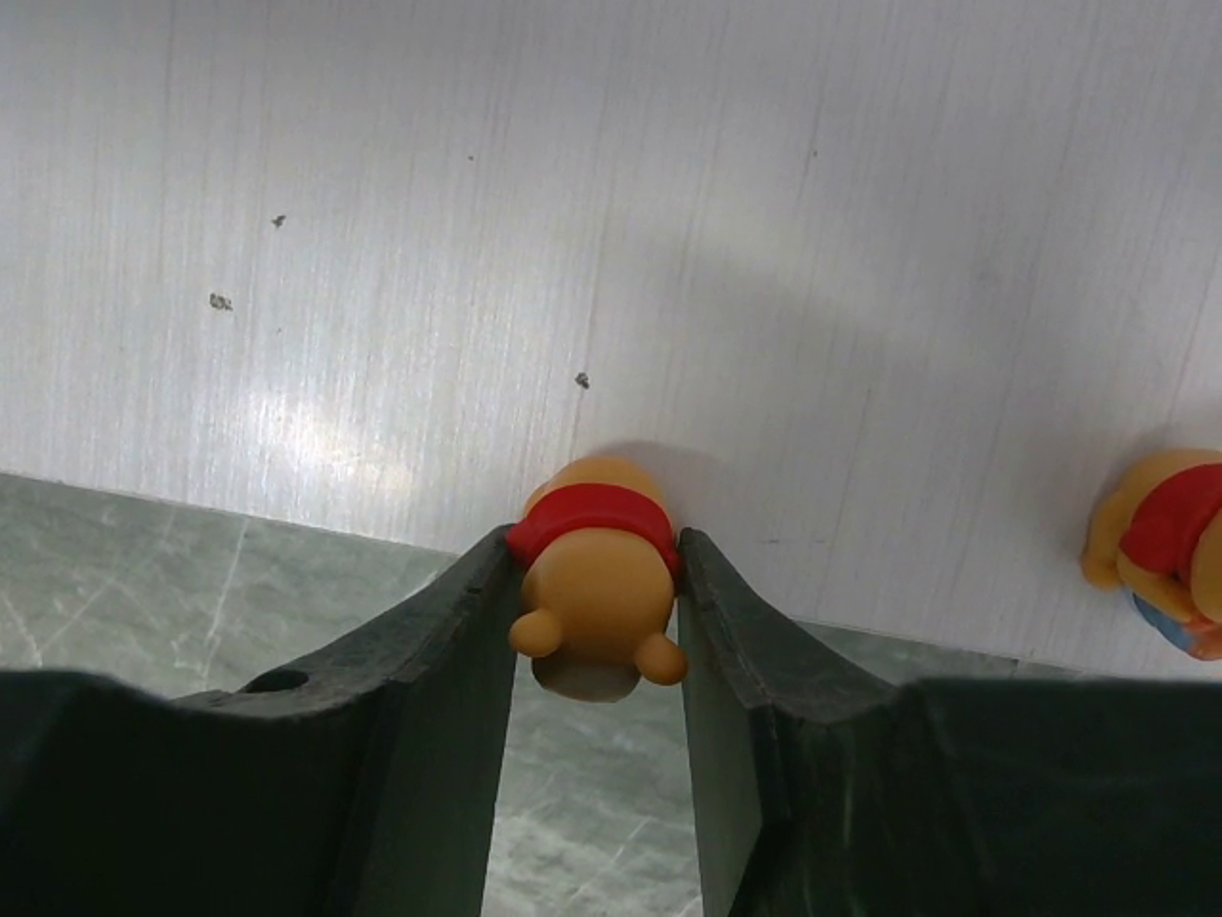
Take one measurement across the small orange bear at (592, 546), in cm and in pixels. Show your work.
Real size: about 4.4 cm
Opposite edges: (587, 458), (601, 700)
Apparent size = sqrt((601 - 587)^2 + (700 - 458)^2) = 242 px
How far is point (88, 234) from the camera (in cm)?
14.9
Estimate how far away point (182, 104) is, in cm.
14.3
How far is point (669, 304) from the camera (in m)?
0.14
